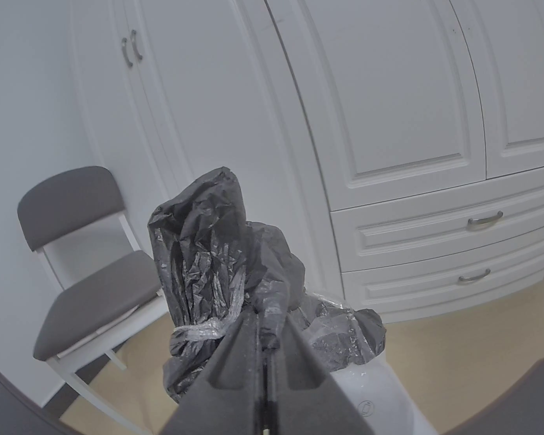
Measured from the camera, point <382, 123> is 36.5cm away.
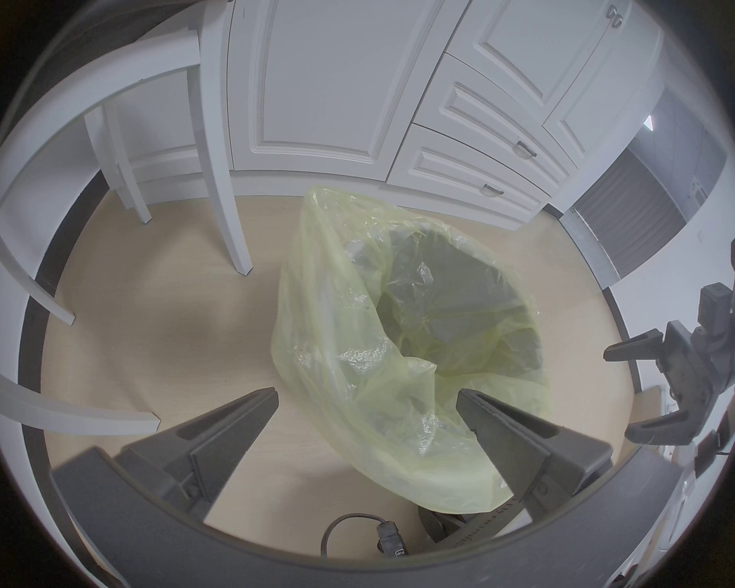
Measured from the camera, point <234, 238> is 27.7cm away.
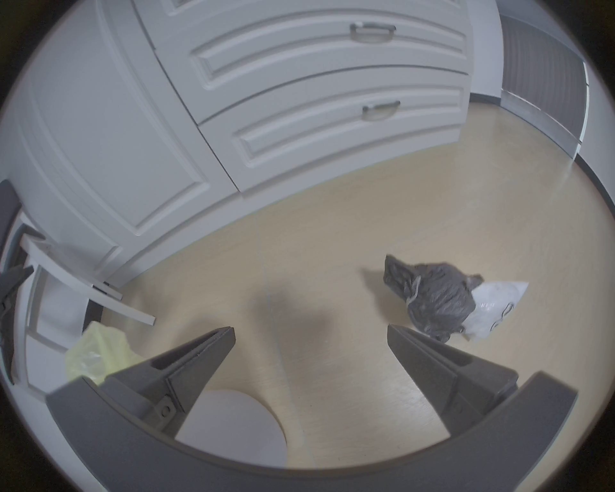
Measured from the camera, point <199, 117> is 23.2cm away.
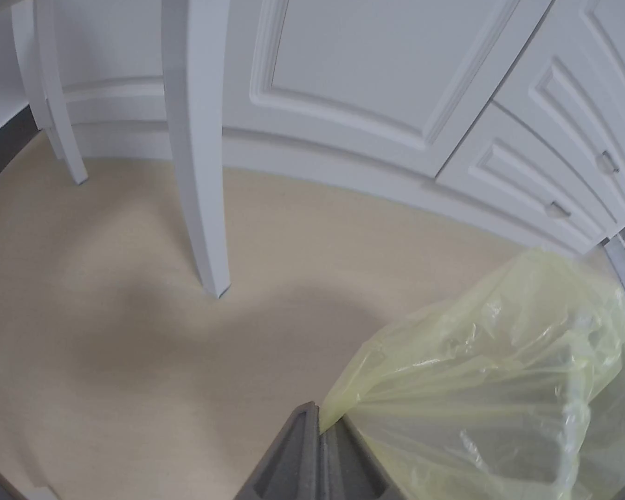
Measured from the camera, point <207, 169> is 15.4cm away.
